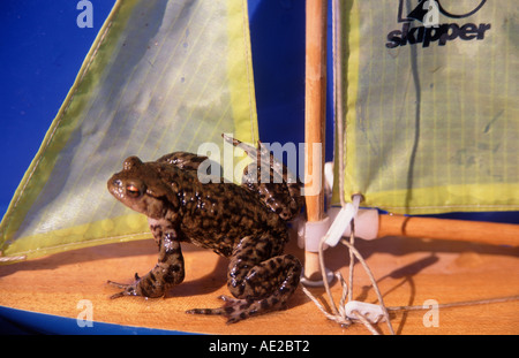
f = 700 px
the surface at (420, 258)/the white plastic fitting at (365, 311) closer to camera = The white plastic fitting at (365, 311)
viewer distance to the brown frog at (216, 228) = 23 centimeters
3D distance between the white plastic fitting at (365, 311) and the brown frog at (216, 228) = 6 centimeters
